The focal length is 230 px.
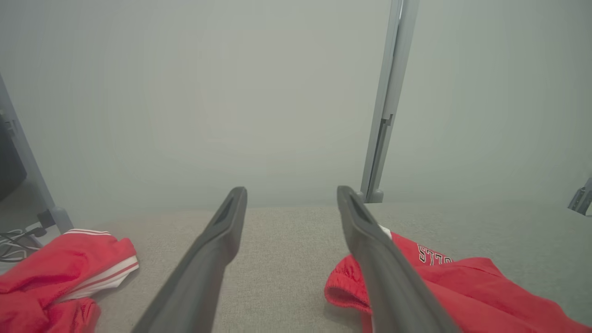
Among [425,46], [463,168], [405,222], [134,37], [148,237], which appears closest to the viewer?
[148,237]

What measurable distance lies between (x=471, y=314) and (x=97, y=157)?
2.806ft

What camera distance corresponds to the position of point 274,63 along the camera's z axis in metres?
0.592

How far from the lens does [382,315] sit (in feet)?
0.205

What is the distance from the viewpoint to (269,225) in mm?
406

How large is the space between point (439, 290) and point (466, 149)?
754 millimetres

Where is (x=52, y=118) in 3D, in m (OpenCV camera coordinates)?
(-0.641, -0.152, 0.558)

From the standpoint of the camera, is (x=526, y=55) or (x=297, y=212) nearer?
(x=297, y=212)

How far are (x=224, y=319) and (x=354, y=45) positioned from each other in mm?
663

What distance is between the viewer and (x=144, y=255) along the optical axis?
0.331 metres

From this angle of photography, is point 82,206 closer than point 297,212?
No

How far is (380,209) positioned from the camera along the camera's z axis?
470 mm

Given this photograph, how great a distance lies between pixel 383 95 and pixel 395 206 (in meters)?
0.360

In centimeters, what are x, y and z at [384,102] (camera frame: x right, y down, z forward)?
(26.4, -22.3, 68.1)

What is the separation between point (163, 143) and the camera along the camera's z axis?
633 mm

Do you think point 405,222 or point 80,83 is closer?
point 405,222

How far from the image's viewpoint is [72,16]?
48.0 cm

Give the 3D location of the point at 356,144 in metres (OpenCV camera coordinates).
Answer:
(0.190, -0.104, 0.720)

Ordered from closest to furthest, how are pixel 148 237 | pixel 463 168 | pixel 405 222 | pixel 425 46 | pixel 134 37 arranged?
pixel 148 237 < pixel 405 222 < pixel 134 37 < pixel 425 46 < pixel 463 168

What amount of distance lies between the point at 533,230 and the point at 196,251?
0.601 m

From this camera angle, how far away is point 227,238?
79 mm

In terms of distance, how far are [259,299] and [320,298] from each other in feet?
0.240

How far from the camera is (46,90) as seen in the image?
528mm
